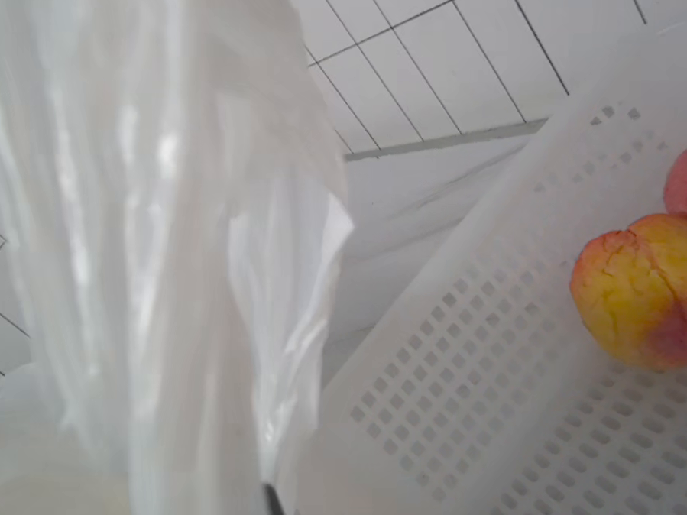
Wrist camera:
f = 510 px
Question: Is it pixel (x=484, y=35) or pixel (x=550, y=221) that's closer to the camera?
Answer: pixel (x=550, y=221)

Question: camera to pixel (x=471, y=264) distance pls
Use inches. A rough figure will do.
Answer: 13

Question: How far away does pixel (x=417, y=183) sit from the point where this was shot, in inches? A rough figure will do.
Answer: 24

